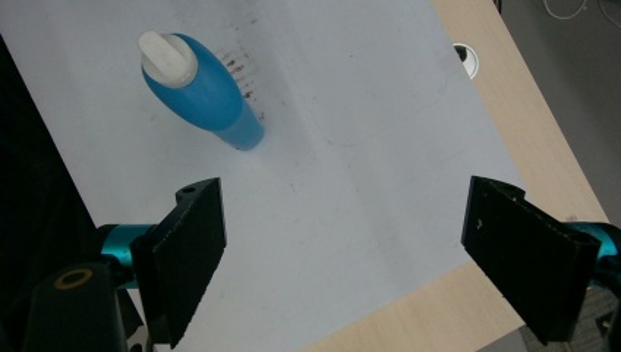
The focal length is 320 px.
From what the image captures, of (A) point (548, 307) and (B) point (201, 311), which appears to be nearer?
(A) point (548, 307)

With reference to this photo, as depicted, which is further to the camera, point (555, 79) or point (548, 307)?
point (555, 79)

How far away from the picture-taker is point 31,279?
0.38 meters

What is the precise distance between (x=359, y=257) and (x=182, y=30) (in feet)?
1.19

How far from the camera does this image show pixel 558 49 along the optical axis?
1.11 m

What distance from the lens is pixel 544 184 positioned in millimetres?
419

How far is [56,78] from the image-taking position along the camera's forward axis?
0.40 m

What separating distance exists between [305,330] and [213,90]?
0.30m

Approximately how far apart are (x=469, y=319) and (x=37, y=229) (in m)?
0.55

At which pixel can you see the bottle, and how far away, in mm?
[204, 91], 228 mm

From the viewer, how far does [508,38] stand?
432 mm

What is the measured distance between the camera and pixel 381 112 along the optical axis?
1.320 feet

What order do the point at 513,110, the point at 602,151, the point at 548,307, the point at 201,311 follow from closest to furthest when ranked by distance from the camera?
1. the point at 548,307
2. the point at 201,311
3. the point at 513,110
4. the point at 602,151

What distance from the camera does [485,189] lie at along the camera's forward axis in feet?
0.29

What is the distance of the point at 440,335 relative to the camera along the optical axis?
15.83 inches

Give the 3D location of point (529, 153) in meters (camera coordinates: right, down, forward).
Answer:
(0.292, -0.030, 0.421)

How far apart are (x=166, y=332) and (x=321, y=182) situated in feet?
1.09

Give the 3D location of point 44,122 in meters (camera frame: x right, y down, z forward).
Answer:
(-0.342, -0.068, 0.407)
